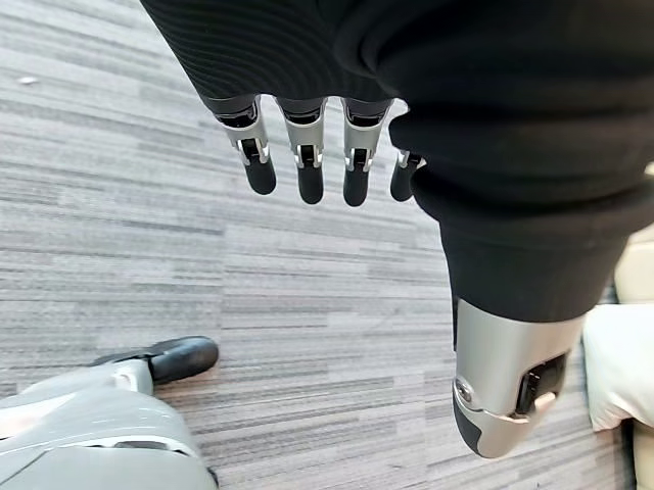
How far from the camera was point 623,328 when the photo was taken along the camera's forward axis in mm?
959

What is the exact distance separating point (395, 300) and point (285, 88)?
0.694 metres

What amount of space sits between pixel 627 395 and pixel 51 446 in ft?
4.205

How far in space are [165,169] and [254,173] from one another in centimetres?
49.1

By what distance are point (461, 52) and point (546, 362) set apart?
5.8 centimetres

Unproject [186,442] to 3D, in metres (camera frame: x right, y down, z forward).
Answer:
(-0.085, 0.103, 0.184)

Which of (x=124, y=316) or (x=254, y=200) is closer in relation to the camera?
(x=124, y=316)

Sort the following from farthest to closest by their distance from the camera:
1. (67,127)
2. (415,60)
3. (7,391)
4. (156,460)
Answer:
(67,127) > (7,391) > (156,460) > (415,60)

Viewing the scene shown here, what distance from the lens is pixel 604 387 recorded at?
967 mm

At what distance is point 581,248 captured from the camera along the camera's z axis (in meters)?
0.050

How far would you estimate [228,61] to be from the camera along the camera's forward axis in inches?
3.12

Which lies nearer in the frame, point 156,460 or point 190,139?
point 156,460

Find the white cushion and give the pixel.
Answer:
[615,362]

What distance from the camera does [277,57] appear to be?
7.5cm

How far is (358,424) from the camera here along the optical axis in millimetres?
672

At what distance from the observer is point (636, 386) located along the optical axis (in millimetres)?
909

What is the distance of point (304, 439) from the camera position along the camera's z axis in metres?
0.619

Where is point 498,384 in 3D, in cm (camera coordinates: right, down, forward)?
(3.5, 2.6, 6.9)
